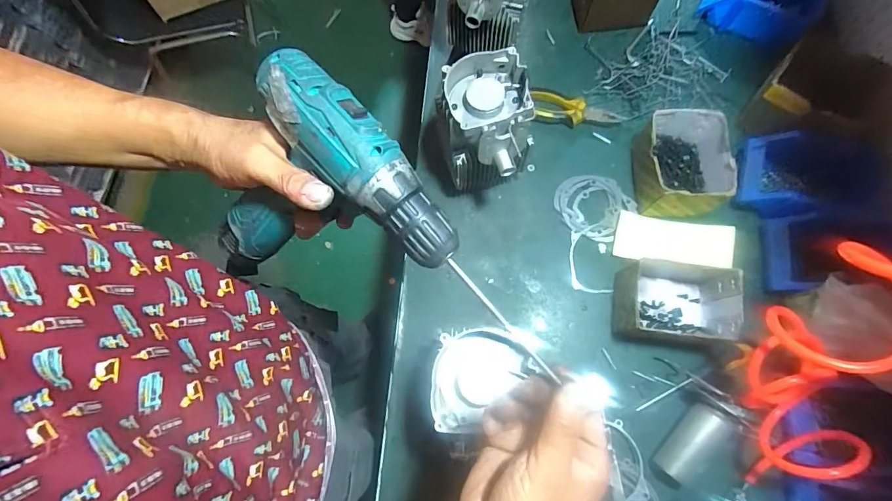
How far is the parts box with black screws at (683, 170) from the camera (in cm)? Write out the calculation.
Edge pixels: (683, 108), (683, 217)
Real size ≈ 17.7 cm
Size in pixels = 217 - 108 = 109 px
Focal length ≈ 420 px
Depth = focal length * real size / size in pixels = 420 * 17.7 / 109 = 68.2 cm
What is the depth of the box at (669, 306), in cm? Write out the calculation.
Edge pixels: (612, 296), (744, 308)
Real size ≈ 19.7 cm
Size in pixels = sqrt((744 - 612)^2 + (308 - 296)^2) = 133 px
Depth = focal length * real size / size in pixels = 420 * 19.7 / 133 = 62.2 cm
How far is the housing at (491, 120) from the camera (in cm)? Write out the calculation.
Edge pixels: (484, 51), (484, 189)
Real size ≈ 21.2 cm
Size in pixels = 189 - 51 = 138 px
Depth = focal length * real size / size in pixels = 420 * 21.2 / 138 = 64.5 cm
